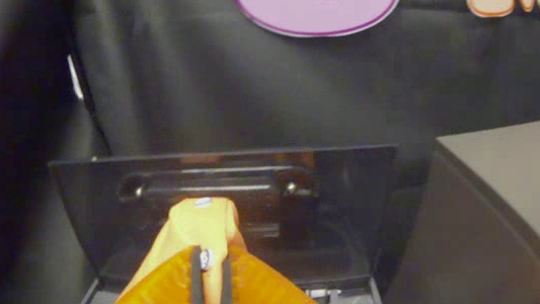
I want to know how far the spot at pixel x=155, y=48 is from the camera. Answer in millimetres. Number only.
489
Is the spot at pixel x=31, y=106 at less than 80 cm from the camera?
Yep.
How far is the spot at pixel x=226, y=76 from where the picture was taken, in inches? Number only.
20.4
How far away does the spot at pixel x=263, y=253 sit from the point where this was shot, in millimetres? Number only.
352
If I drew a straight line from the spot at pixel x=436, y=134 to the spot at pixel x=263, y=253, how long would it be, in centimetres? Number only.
39.5
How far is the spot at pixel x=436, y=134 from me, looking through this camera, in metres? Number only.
0.548
